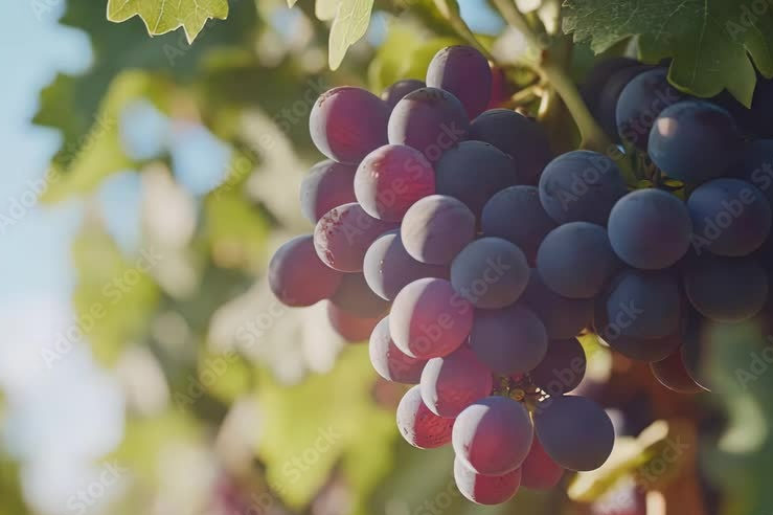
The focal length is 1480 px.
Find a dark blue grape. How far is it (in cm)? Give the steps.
Pixel: (694, 141)
Edge pixels: (648, 142), (740, 139)
Apparent size = sqrt((740 - 648)^2 + (142 - 139)^2) = 92 px
Real size: about 1.9 cm
Distance from the camera = focal length * real size / apparent size = 1480 * 1.9 / 92 = 30.6 cm
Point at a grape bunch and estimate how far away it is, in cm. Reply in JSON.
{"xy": [545, 251], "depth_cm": 30.4}
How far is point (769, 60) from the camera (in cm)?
32.0
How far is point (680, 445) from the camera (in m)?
0.350
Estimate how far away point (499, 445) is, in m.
0.299
